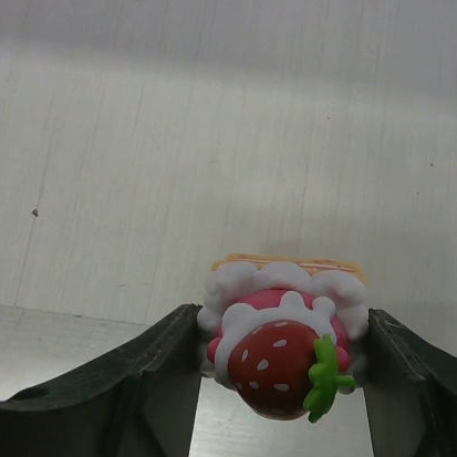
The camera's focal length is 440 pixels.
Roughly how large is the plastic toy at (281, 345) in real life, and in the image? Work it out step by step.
True size ≈ 4.4 cm
Opposite edges: (276, 418), (287, 259)
Size in the image = √((287 - 276)² + (418 - 259)²) = 159 px
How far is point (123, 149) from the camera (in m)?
0.185
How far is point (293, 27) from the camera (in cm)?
19.6
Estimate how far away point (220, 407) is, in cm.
23.1
